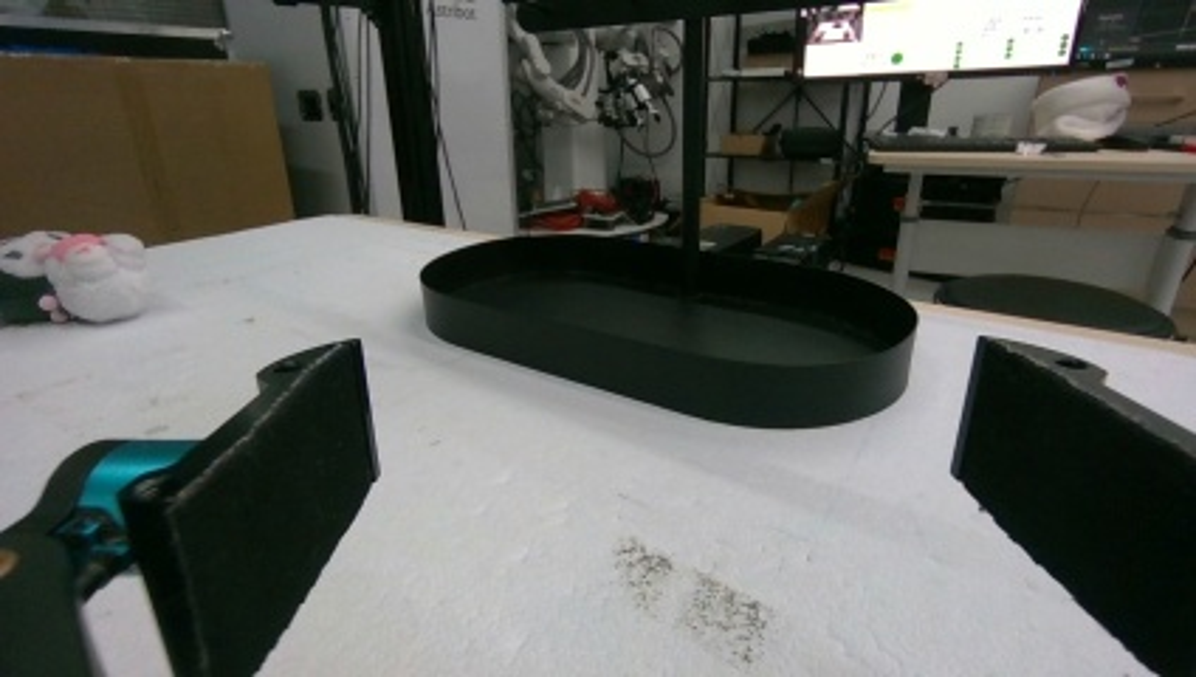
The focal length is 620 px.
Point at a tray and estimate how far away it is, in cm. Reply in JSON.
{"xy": [678, 331], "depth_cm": 35.9}
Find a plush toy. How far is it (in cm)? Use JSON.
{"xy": [80, 277], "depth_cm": 37.9}
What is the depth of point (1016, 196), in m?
1.896
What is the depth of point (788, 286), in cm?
38.2
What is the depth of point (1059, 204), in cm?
182.4
